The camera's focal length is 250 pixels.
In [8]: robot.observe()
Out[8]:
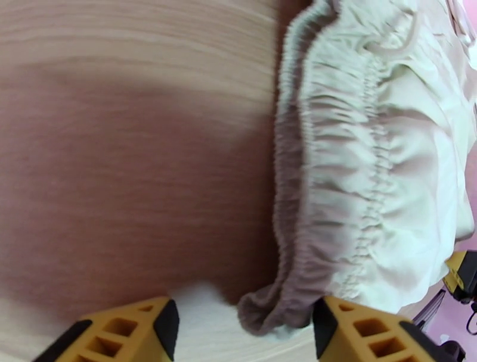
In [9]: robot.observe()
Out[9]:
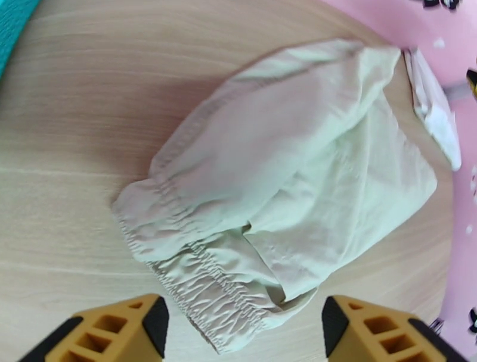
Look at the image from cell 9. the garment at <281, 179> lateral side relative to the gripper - right
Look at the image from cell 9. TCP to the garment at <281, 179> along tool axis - 12.1 centimeters
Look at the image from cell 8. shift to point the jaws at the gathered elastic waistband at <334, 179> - right: 3.5 centimeters, up: 4.2 centimeters
